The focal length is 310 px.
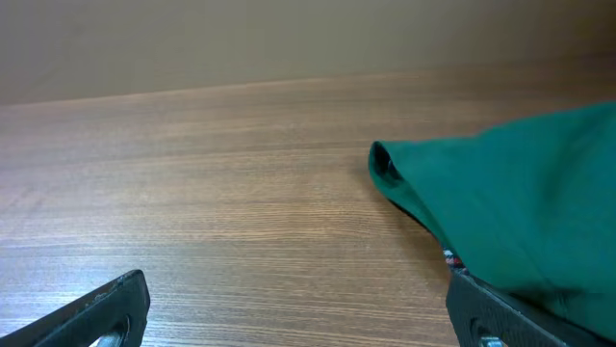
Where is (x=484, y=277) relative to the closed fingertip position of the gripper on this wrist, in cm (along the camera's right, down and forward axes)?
(12.8, 3.9, 12.5)

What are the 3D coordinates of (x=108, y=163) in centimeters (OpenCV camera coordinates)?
(-28.2, -1.3, 44.4)

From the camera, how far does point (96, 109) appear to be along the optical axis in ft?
1.943

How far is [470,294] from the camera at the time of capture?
8.4 centimetres

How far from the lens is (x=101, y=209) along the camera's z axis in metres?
0.367

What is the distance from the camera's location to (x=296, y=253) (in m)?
0.290

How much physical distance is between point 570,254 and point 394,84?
389mm

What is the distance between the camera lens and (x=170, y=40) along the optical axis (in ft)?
1.836

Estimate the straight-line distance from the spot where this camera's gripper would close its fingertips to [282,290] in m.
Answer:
0.181

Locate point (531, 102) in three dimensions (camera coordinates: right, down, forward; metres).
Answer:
(0.325, -0.100, 0.444)

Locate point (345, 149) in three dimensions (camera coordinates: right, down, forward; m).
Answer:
(0.052, -0.029, 0.407)

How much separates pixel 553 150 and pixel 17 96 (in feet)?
2.985

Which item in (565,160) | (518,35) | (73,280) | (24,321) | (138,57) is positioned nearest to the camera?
(565,160)

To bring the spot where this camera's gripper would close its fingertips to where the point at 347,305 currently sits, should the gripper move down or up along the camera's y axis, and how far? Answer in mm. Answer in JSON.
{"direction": "down", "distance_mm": 70}

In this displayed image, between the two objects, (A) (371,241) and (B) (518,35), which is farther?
(B) (518,35)

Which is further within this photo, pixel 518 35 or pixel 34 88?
pixel 34 88

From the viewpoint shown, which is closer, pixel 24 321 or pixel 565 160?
pixel 565 160

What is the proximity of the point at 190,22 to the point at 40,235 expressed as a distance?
0.394 m

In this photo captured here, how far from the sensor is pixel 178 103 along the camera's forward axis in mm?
570

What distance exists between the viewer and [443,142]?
0.321 metres

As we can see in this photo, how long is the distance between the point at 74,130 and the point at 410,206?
0.564 meters

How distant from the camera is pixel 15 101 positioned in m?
0.657

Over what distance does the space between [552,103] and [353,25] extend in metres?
0.322

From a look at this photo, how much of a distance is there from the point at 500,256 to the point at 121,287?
0.770 ft

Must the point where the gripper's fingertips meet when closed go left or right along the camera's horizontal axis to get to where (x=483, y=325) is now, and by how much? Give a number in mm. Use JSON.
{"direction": "right", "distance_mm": 46}

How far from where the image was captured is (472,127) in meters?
0.414

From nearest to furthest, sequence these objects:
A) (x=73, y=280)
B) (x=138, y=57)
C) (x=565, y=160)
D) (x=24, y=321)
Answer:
(x=565, y=160) → (x=24, y=321) → (x=73, y=280) → (x=138, y=57)
